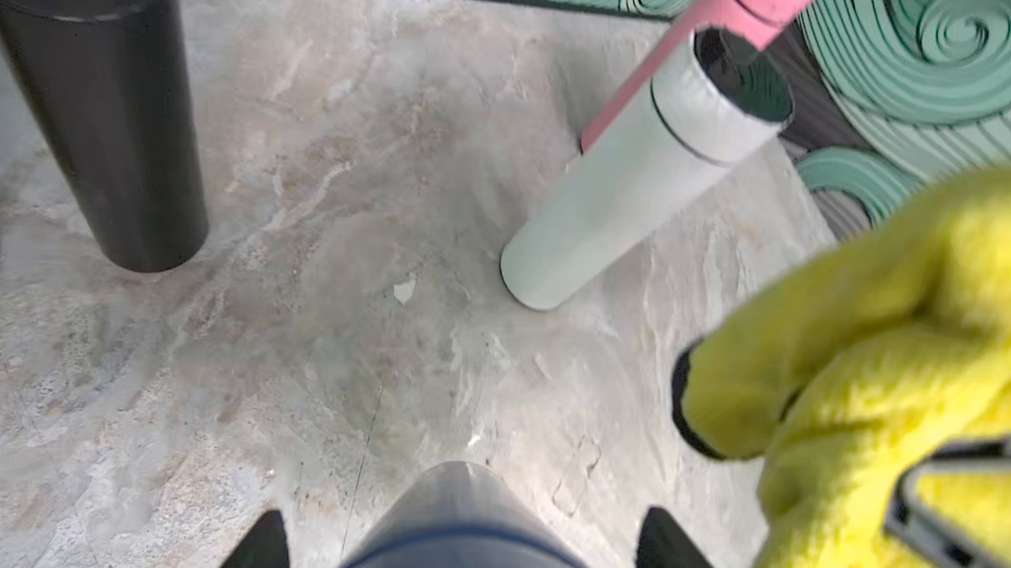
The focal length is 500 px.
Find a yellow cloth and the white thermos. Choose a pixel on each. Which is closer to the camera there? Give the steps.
Yellow cloth: pixel (919, 331), depth ≈ 10.6 cm
White thermos: pixel (649, 175), depth ≈ 27.6 cm
Compare the depths: 10.6 < 27.6
Closer to the camera: yellow cloth
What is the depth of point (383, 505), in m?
0.314
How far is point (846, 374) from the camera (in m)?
0.113
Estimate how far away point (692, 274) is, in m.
0.499
